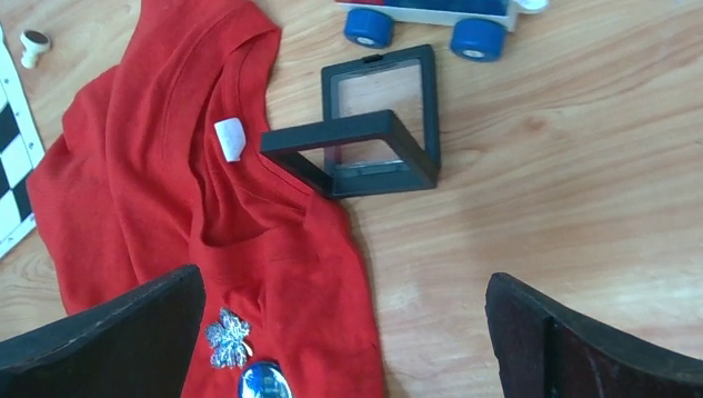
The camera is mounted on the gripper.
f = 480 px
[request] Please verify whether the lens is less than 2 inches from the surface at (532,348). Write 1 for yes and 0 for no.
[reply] 0
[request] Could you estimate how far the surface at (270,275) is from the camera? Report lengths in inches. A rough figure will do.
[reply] 11 inches
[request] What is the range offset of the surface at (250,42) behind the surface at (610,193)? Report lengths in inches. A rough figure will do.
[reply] 4 inches
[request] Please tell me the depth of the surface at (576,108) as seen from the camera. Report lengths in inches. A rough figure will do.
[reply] 9 inches
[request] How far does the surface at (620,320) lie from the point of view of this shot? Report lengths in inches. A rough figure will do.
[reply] 9 inches
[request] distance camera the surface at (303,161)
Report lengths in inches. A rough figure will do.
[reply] 10 inches
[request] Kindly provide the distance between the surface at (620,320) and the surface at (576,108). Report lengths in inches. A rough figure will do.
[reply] 4 inches
